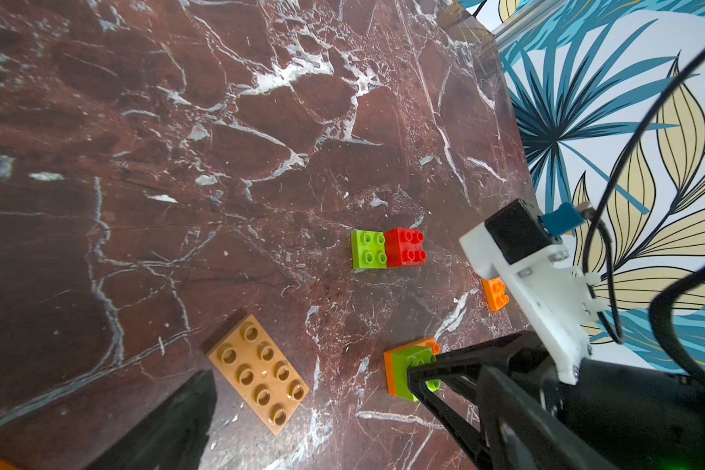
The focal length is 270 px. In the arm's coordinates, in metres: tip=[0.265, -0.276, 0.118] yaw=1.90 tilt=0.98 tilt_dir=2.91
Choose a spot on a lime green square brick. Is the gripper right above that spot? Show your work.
Lime green square brick: at (369, 256)
Spot straight below the gripper: (249, 354)
Gap right in the picture ~ 0.098 m
Gap up in the picture ~ 0.069 m
Picture right, in the arm's axes = (cos(yaw), sin(yaw)) = (cos(1.90), sin(1.90)) = (-0.323, 0.946)
Picture up, in the arm's axes = (-sin(yaw), cos(yaw)) = (-0.946, -0.323)
Move = gap right * picture right + gap up * picture up = 0.098 * (-0.323, 0.946) + 0.069 * (-0.946, -0.323) = (-0.097, 0.070) m
Target = tip + move = (0.265, -0.276) + (-0.097, 0.070) = (0.168, -0.206) m
Distance to move = sqrt((-0.097)**2 + 0.070**2) = 0.120 m
Lined up (within 0.02 m)? 0.120 >= 0.02, so no
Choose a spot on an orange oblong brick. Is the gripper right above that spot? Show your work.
Orange oblong brick: at (496, 295)
Spot straight below the gripper: (249, 354)
Gap right in the picture ~ 0.322 m
Gap up in the picture ~ 0.048 m
Picture right, in the arm's axes = (cos(yaw), sin(yaw)) = (cos(1.90), sin(1.90)) = (-0.323, 0.946)
Picture up, in the arm's axes = (-sin(yaw), cos(yaw)) = (-0.946, -0.323)
Move = gap right * picture right + gap up * picture up = 0.322 * (-0.323, 0.946) + 0.048 * (-0.946, -0.323) = (-0.149, 0.289) m
Target = tip + move = (0.265, -0.276) + (-0.149, 0.289) = (0.116, 0.013) m
Distance to move = sqrt((-0.149)**2 + 0.289**2) = 0.325 m
Lined up (within 0.02 m)? 0.325 >= 0.02, so no
